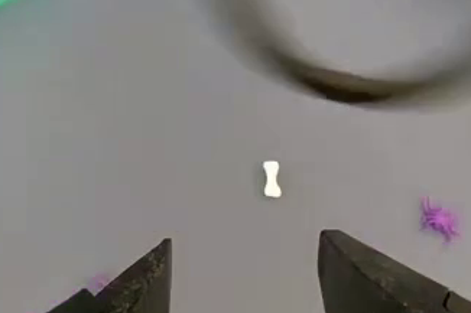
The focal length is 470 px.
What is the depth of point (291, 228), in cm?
26.5
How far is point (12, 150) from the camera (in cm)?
26.2
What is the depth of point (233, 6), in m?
0.394
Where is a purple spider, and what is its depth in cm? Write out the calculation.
Location: (439, 219)
Edge pixels: (422, 211), (459, 233)
Span in pixels = √((459 - 422)² + (233 - 211)²) = 43 px
Real span ≈ 2.6 cm
Depth = focal length × real span / span in pixels = 470 × 2.6 / 43 = 28.4 cm
